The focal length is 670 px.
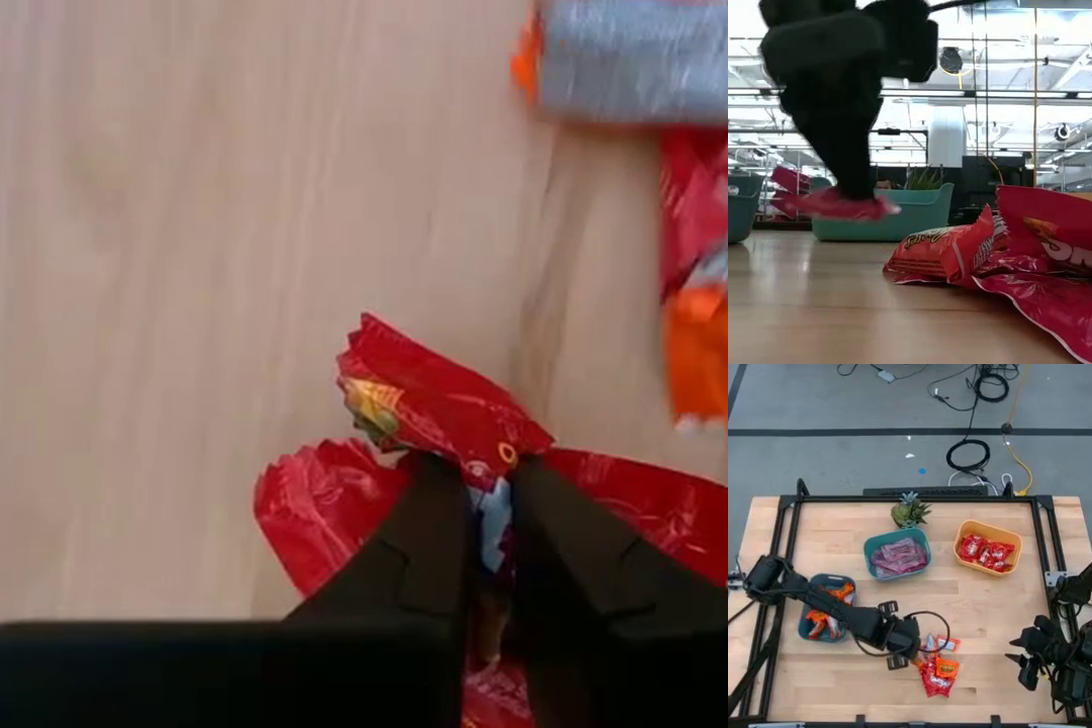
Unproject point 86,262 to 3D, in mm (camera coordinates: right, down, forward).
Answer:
(-64, -24, 163)

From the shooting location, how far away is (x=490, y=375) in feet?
0.473

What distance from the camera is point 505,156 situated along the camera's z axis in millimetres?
144

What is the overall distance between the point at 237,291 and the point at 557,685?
109 mm

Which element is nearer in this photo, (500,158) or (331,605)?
(331,605)

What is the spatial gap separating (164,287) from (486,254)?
74 millimetres

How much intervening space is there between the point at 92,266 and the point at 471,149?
0.091 metres

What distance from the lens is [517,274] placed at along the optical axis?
14.3 centimetres

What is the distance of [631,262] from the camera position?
5.44 inches

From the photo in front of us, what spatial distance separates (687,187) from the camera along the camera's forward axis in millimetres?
126

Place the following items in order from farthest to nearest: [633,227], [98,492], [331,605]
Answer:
[98,492] → [633,227] → [331,605]

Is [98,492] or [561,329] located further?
[98,492]

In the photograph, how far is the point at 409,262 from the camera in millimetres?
148

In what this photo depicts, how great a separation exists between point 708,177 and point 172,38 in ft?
0.400

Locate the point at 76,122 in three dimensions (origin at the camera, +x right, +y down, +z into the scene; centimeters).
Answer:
(-6.7, -5.6, 16.4)

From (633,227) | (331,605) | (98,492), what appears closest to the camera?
(331,605)

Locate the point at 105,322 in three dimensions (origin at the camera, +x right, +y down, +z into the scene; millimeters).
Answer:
(-59, -10, 162)

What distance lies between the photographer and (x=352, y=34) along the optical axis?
0.495ft

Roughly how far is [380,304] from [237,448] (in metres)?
0.046

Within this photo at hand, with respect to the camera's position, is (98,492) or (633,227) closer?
(633,227)

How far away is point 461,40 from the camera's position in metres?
0.146

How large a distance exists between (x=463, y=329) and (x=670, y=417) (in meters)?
0.048

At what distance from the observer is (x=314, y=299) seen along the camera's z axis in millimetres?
152
